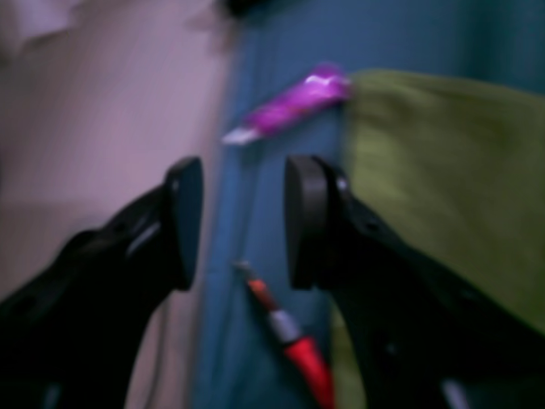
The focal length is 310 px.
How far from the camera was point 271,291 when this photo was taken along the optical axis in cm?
20.2

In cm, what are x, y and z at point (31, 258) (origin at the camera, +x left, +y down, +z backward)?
(20.5, 4.6, -24.8)

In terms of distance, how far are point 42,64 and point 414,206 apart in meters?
0.33

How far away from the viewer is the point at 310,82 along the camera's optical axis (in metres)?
0.20

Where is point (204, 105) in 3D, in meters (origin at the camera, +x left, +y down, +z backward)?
(0.051, -0.074, -0.230)

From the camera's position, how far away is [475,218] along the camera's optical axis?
0.18 meters

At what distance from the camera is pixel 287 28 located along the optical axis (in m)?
0.22

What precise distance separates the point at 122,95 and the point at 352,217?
236 millimetres

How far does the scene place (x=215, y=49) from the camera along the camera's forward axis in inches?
9.18

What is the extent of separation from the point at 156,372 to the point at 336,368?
127 mm

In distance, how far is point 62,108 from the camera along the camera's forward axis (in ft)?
0.85

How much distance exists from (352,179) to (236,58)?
4.86 inches

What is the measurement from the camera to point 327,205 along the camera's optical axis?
0.296 ft

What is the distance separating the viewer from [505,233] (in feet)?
0.59

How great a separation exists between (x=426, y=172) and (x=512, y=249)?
0.203ft

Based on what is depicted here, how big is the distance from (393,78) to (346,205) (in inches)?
5.88

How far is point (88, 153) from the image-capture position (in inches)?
9.73

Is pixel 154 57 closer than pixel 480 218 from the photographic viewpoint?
No

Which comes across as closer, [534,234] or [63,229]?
[534,234]

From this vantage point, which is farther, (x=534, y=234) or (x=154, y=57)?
(x=154, y=57)

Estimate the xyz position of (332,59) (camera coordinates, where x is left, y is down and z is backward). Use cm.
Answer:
(-4.1, -9.8, -21.3)
